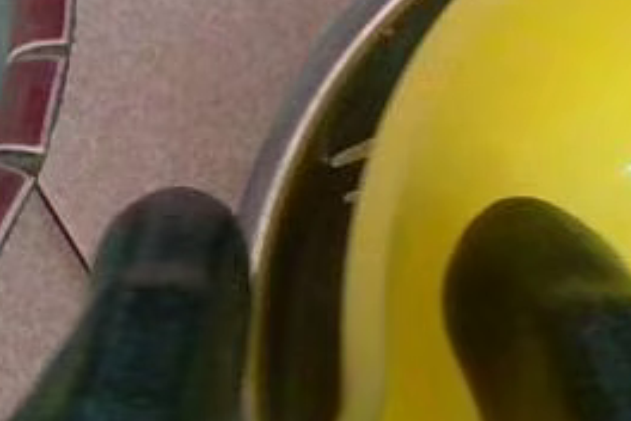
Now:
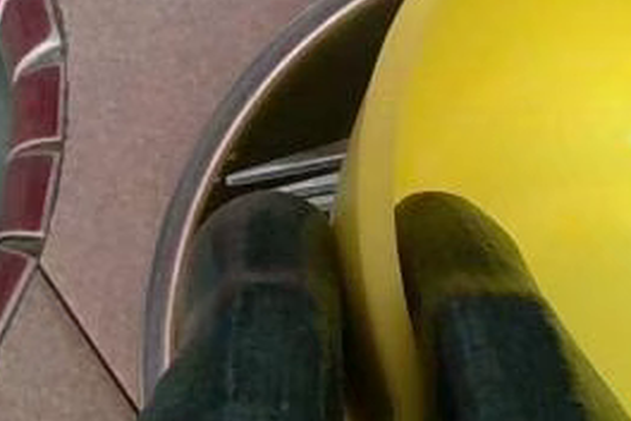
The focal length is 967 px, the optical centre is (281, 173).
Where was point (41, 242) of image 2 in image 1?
[40, 159]
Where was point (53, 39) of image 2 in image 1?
out of view
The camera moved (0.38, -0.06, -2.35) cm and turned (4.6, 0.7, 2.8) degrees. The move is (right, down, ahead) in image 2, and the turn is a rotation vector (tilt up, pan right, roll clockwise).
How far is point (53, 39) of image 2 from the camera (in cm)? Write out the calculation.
In image 1: out of view, so can't triangulate
Depth ≈ 20.4 cm
